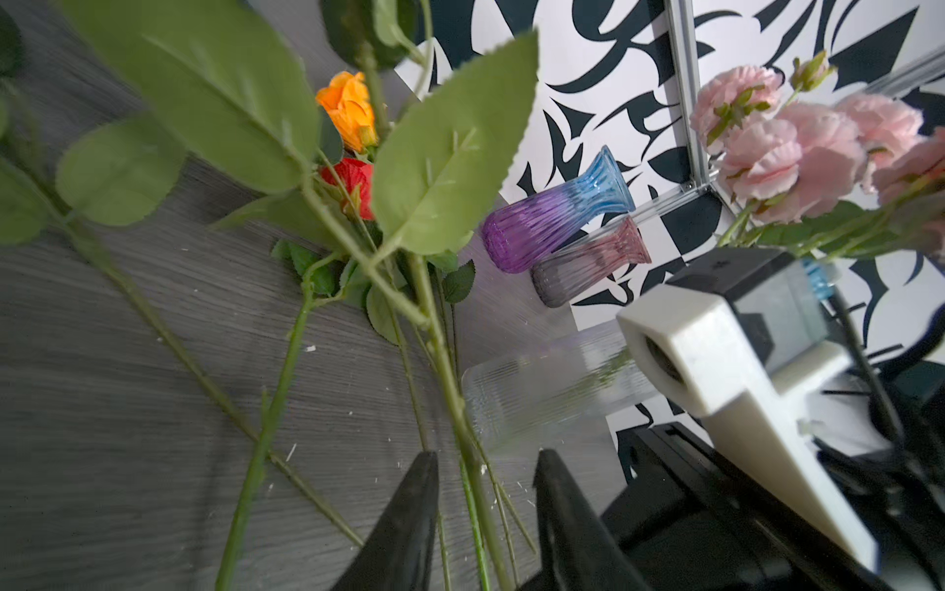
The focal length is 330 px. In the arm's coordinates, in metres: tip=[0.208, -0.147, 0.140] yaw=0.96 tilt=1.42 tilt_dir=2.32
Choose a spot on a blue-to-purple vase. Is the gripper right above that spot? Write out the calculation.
Blue-to-purple vase: pixel (526, 228)
Where the gripper would land: (232, 549)
Gap right in the image ≈ 0.190 m
Gap up in the image ≈ 0.398 m
Image right, in the arm's axes = (cos(yaw), sin(yaw)) = (cos(0.96), sin(0.96)) = (0.574, 0.819)
Image up, in the arm's axes = (-sin(yaw), cos(yaw)) = (-0.819, 0.574)
Move = gap right × image right + gap up × image up = 0.190 × (0.574, 0.819) + 0.398 × (-0.819, 0.574) = (-0.217, 0.384) m
Goal = tip + move = (0.208, -0.147) + (-0.217, 0.384) = (-0.009, 0.237) m
Length of the move = √((-0.217)² + 0.384²) = 0.441 m
Lined up (within 0.02 m)? 0.441 ≥ 0.02, so no
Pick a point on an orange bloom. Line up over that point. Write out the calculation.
Orange bloom: pixel (346, 101)
Where the gripper would land: (232, 549)
Gap right in the image ≈ -0.084 m (measured parallel to the ground, though from here the point appears right of the landing spot)
Gap up in the image ≈ 0.276 m
Image right, in the arm's axes = (cos(yaw), sin(yaw)) = (cos(0.96), sin(0.96)) = (0.574, 0.819)
Image up, in the arm's axes = (-sin(yaw), cos(yaw)) = (-0.819, 0.574)
Move = gap right × image right + gap up × image up = -0.084 × (0.574, 0.819) + 0.276 × (-0.819, 0.574) = (-0.274, 0.090) m
Goal = tip + move = (0.208, -0.147) + (-0.274, 0.090) = (-0.066, -0.057) m
Length of the move = √((-0.274)² + 0.090²) = 0.288 m
Lined up to begin with (within 0.02 m)? 0.288 ≥ 0.02, so no
